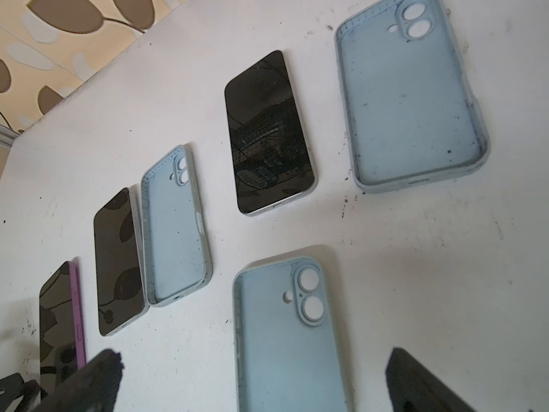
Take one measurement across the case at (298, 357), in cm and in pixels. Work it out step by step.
Actual span ≈ 7.3 cm
Edges: (236, 361), (339, 356)
Span in the image = √((339 − 236)² + (361 − 356)²) = 103 px
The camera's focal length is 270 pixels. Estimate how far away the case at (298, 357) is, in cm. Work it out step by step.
Distance = focal length × actual span / span in the image = 270 × 7.3 / 103 = 19.1 cm
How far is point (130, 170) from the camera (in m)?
0.354
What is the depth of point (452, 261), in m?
0.150
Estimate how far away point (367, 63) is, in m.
0.213
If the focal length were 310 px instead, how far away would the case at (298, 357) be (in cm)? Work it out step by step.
Distance = focal length × actual span / span in the image = 310 × 7.3 / 103 = 22.0 cm
